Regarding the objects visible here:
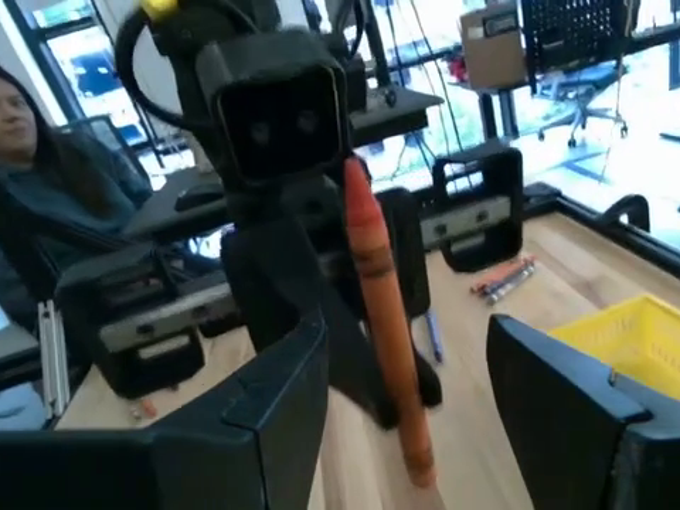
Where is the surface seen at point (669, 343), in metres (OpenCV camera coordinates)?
(0.271, 0.073, 0.356)

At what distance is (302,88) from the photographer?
0.545 feet

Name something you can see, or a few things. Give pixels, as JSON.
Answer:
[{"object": "person", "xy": [9, 172]}]

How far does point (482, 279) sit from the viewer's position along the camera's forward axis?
1.883 feet

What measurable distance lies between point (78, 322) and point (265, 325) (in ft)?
0.207

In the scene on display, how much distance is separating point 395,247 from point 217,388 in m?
0.110

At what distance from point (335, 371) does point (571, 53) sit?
2419mm

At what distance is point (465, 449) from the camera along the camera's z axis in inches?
14.39

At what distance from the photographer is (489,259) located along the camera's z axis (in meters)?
0.210

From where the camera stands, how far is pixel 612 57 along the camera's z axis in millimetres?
2104

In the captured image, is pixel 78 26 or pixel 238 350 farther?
pixel 78 26

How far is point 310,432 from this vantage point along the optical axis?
0.279ft

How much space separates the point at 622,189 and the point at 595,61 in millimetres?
793

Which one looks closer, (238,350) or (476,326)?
(476,326)

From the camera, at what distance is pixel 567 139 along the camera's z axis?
3.352m

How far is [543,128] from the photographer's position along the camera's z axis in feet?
11.248

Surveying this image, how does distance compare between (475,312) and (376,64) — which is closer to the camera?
(475,312)

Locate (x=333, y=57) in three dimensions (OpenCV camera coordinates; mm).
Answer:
(-2, -74, 171)
